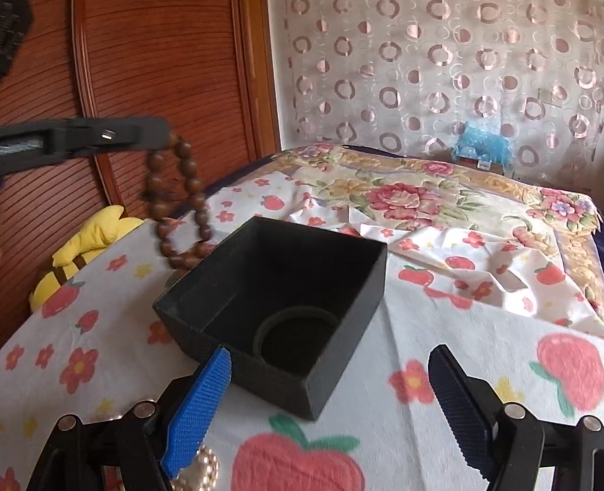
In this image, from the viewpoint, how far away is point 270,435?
0.16 m

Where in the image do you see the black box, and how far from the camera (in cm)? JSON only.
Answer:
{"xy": [278, 303], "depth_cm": 24.8}

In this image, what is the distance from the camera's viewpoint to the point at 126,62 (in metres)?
0.69

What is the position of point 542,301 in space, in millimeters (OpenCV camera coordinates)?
(475, 101, 446)

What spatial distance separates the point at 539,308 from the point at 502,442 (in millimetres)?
553

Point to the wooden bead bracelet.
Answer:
[181,201]

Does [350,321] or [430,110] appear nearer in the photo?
[350,321]

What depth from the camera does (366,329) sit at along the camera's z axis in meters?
0.22

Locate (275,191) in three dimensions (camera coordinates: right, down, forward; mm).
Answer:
(-94, -186, 1022)

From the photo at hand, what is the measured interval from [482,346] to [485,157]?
1.73m

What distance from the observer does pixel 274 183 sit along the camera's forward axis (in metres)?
1.07

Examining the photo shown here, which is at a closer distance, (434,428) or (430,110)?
(434,428)

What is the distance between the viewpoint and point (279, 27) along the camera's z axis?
1780mm

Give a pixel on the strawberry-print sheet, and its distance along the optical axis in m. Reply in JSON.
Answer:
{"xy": [404, 446], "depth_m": 0.140}

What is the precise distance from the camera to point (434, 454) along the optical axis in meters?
0.13

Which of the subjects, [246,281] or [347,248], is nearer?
[347,248]

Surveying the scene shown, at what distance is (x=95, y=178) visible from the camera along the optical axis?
75.5 centimetres

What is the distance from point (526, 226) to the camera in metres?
0.78

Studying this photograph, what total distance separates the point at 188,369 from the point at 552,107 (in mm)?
2029

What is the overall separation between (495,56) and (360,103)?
38.02 inches
